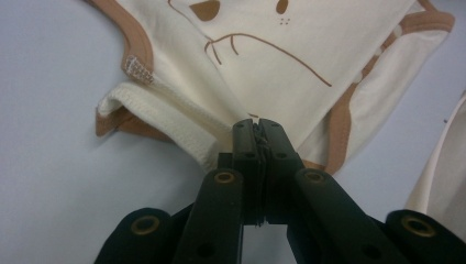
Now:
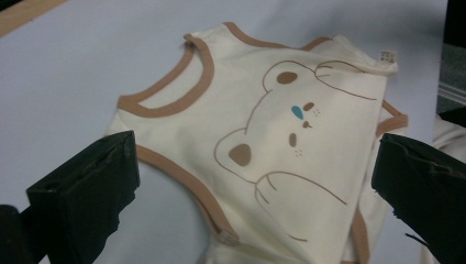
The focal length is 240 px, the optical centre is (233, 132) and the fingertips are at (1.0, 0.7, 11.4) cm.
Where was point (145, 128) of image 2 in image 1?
out of view
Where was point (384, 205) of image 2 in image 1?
[385, 108]
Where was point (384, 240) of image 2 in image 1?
[369, 152]
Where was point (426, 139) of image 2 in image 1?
out of view
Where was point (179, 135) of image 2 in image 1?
out of view
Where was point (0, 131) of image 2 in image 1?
out of view
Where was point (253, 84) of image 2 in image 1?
out of view
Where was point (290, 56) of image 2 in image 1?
out of view
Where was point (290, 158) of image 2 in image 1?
[271, 25]
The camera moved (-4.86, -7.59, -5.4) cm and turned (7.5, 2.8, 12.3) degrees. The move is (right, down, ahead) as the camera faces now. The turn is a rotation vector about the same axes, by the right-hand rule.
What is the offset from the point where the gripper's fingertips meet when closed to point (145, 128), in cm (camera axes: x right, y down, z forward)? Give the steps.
In image 1: out of view, so can't triangulate
Estimated depth ≈ 23.1 cm
Right of the camera = (x − centre x) × depth ÷ focal length = (145 − 233) × 23.1 ÷ 240 = -8.5 cm
Down from the camera = (y − centre y) × depth ÷ focal length = (128 − 132) × 23.1 ÷ 240 = -0.4 cm
From the fingertips = (right, down, depth) − fingertips = (-8.5, -0.4, 23.1) − (1.0, 0.7, 11.4) = (-9.5, -1.1, 11.7) cm
Would the fingertips close on that exact spot? no
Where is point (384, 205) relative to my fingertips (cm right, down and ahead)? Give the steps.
In image 1: (385, 108)
Lens distortion: small
Corrected for the turn = (385, 108) rotated by (-7.5, -2.8, -12.3) degrees = (362, 110)
Shift in y = 110 − 205 = -95 px
Pixels from centre = 110 − 132 = -22 px
Depth = (focal length × move down − pixels from centre × move ahead) ÷ shift = (240 × (-7.59) − (-22) × (-5.4)) ÷ (-95) = (-1821.6 − 118.8) ÷ (-95) = -1940.4 ÷ (-95) = 20.4 cm
Right of the camera ≈ 13.0 cm
Down from the camera ≈ 6.3 cm
From the fingertips = (right, down, depth) − fingertips = (13.0, 6.3, 20.4) − (1.0, 0.7, 11.4) = (12.0, 5.6, 9.0) cm
Would the fingertips close on that exact spot? no
